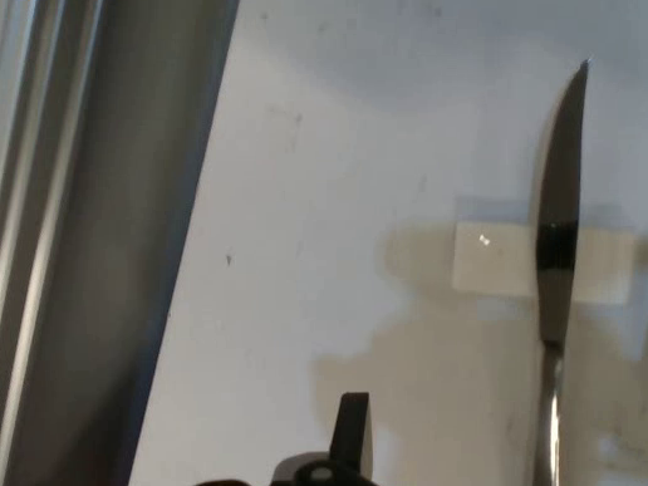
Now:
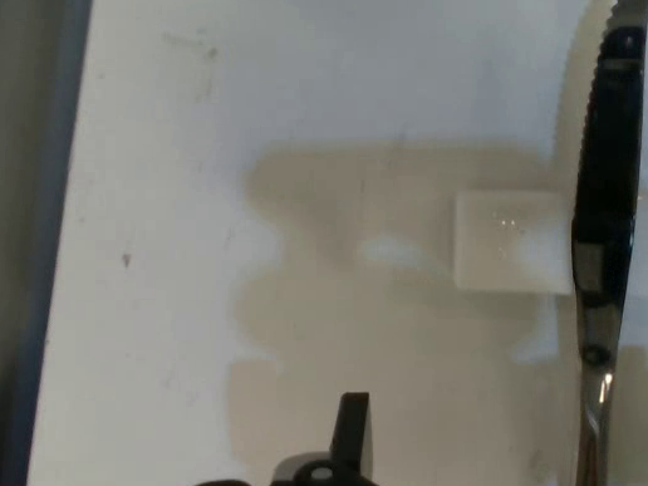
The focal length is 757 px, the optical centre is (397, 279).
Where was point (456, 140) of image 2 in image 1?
[461, 184]
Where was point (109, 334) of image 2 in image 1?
[211, 314]
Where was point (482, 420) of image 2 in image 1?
[470, 394]
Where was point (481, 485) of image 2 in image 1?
[467, 445]
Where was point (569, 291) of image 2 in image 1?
[534, 296]
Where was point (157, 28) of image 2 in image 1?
[264, 101]
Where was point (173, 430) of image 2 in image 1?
[249, 388]
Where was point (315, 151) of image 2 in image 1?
[363, 189]
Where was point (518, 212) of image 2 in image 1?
[498, 237]
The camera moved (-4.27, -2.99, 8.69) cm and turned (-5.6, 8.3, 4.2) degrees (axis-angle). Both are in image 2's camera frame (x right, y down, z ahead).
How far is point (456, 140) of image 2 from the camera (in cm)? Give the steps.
Match in image 1: (461, 184)
Lens distortion: small
With the camera's turn undone = (461, 184) rotated by (5.6, -8.3, -4.2) degrees = (341, 107)
Shift in x = 341 - 456 = -115 px
Pixels from centre = 341 - 397 = -56 px
Depth = (focal length * move right - pixels from centre * move ahead) / shift = (757 * (-4.27) - (-56) * 8.69) / (-115) = (-3232.39 - (-486.64)) / (-115) = -2745.75 / (-115) = 23.9 cm
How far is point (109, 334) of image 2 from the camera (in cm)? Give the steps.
Match in image 1: (211, 314)
Lens distortion: small
With the camera's turn undone = (211, 314) rotated by (5.6, -8.3, -4.2) degrees = (90, 258)
Shift in y = 258 - 334 = -76 px
Pixels from centre = 258 - 279 = -21 px
Depth = (focal length * move down - pixels from centre * move ahead) / shift = (757 * (-2.99) - (-21) * 8.69) / (-76) = (-2263.43 - (-182.49)) / (-76) = -2080.94 / (-76) = 27.4 cm
